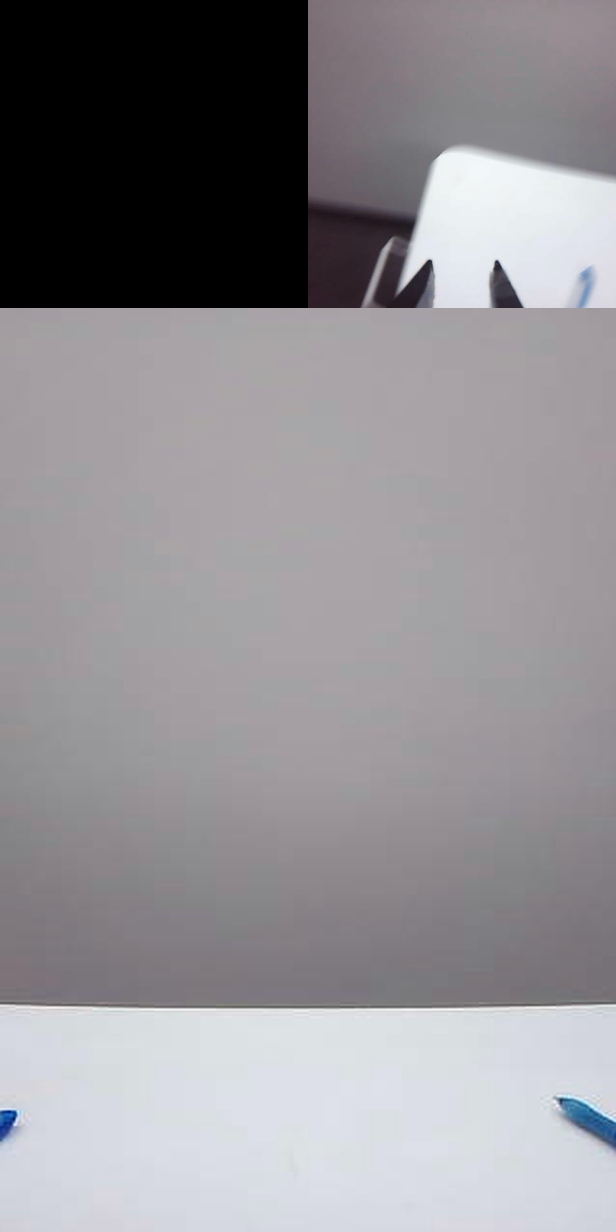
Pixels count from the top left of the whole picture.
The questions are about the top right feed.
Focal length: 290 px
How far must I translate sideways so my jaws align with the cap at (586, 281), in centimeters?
right by 11.2
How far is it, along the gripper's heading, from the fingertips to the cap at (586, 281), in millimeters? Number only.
151
